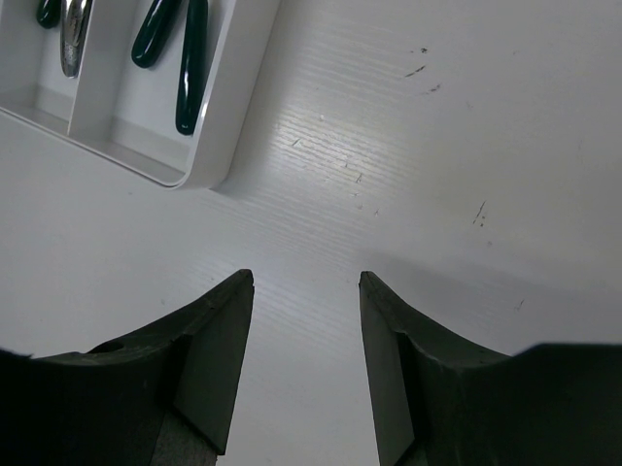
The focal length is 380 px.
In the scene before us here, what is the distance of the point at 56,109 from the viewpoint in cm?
29.6

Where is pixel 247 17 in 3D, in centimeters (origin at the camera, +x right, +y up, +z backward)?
(-4.0, 11.8, -21.1)

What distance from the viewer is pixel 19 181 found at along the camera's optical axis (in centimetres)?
32.9

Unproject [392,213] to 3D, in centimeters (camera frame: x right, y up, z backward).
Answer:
(4.3, 1.0, -22.5)

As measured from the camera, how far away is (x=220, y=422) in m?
0.103

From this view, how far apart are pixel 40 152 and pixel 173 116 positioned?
14.5 cm

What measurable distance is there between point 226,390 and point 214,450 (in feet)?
0.055

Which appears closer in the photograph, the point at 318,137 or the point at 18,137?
the point at 318,137

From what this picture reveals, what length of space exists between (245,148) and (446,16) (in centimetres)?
14.0

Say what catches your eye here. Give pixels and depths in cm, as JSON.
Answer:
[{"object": "plain silver fork", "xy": [70, 44], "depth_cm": 27.5}]

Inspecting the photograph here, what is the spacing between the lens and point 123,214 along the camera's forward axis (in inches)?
11.55

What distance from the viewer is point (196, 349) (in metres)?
0.084

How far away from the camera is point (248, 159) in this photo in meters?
0.252

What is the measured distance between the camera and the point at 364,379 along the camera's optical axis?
0.243 m

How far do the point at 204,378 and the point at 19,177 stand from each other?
0.344 m

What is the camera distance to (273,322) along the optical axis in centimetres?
26.1

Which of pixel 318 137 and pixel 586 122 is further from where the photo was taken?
pixel 318 137
